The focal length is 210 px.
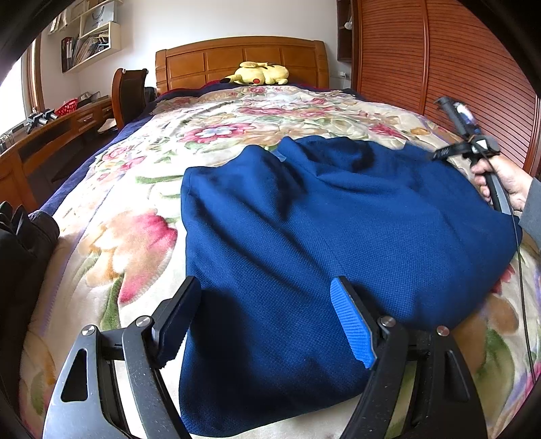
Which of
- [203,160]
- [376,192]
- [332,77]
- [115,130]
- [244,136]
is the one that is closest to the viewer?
[376,192]

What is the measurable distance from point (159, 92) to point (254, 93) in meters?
0.795

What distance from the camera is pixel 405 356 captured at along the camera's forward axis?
4.7 cm

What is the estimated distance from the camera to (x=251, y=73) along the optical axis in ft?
3.750

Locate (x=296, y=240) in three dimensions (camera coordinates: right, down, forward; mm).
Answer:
(23, 10, 147)

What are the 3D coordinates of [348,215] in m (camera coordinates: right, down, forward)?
(0.069, -0.009, 0.160)

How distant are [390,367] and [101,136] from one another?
1530mm

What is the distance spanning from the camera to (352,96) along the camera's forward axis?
3.761ft

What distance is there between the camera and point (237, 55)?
119.0cm

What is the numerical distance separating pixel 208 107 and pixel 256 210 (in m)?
0.867

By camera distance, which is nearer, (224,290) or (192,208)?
(224,290)

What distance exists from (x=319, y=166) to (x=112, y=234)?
259mm

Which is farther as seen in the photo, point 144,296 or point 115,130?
point 115,130

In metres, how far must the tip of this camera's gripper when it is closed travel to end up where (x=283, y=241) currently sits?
0.031

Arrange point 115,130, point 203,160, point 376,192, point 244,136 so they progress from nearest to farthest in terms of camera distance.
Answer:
point 376,192 → point 203,160 → point 244,136 → point 115,130

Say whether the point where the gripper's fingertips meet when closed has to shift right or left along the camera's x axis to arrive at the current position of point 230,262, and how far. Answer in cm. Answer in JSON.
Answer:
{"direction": "left", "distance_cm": 2.1}

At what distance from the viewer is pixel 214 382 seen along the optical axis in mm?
82

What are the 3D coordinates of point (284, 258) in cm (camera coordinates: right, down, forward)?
(1.4, 2.0, 13.4)

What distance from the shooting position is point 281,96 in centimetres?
105.9

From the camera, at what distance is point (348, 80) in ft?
4.673

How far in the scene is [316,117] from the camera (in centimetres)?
60.0

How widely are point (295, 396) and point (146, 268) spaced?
164 millimetres

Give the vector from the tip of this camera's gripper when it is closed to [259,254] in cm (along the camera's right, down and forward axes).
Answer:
(-0.3, -1.7, 0.8)

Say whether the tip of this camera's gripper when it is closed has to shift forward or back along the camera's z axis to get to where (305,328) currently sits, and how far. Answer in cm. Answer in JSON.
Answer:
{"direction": "back", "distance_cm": 3.0}

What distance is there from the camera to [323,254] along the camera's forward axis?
0.447 feet

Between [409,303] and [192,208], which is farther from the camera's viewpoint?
[192,208]

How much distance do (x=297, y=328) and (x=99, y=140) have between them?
139.8 cm
